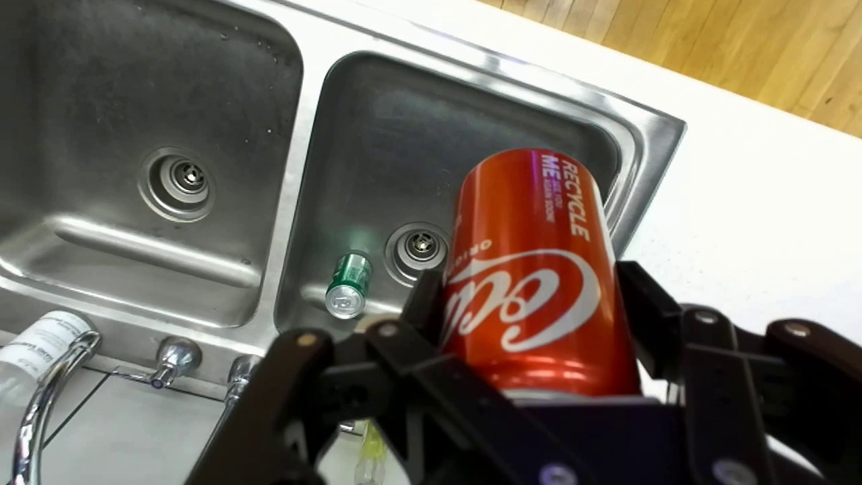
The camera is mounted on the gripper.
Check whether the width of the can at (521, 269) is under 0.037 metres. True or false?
False.
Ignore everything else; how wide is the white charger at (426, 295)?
There isn't a white charger in this view.
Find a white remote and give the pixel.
There isn't a white remote in this view.
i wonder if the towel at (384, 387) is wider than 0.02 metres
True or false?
This photo doesn't show any towel.
